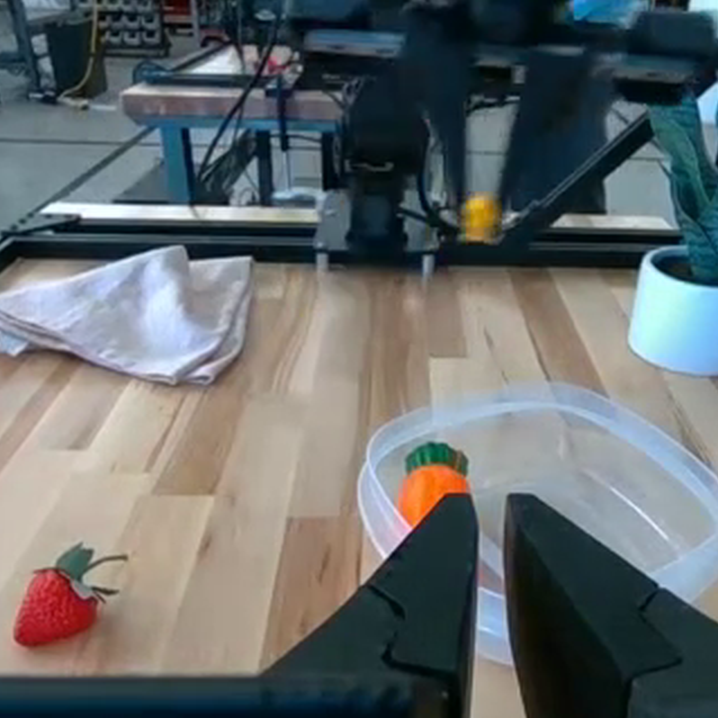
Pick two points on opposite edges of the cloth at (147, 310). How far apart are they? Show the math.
Real size ≈ 19.2 cm
Opposite edges: (11, 288), (247, 327)
Size in the image = √((247 - 11)² + (327 - 288)²) = 239 px
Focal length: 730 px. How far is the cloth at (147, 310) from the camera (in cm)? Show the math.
Depth = focal length · real size / size in the image = 730 · 19.2 / 239 = 58.6 cm
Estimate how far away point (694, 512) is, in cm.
41.7
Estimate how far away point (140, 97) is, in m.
1.677
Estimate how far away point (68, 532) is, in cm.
39.1
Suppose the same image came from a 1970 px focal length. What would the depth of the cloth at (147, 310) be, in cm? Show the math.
Depth = focal length · real size / size in the image = 1970 · 19.2 / 239 = 158.3 cm
